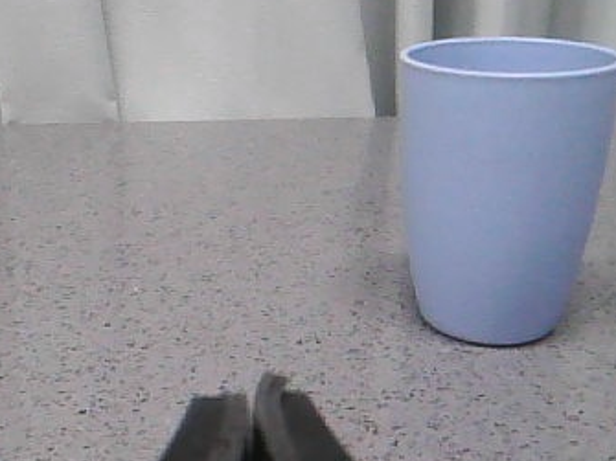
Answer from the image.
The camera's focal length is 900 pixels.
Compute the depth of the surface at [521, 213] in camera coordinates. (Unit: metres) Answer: approximately 0.316 m
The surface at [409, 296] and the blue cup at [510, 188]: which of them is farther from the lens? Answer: the surface at [409, 296]
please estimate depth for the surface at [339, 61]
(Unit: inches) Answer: approximately 26.6 in
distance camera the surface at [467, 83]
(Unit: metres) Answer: approximately 0.300 m
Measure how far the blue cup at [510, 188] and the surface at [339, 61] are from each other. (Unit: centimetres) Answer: approximately 38.4 cm
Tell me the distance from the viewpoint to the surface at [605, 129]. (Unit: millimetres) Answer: approximately 315 mm
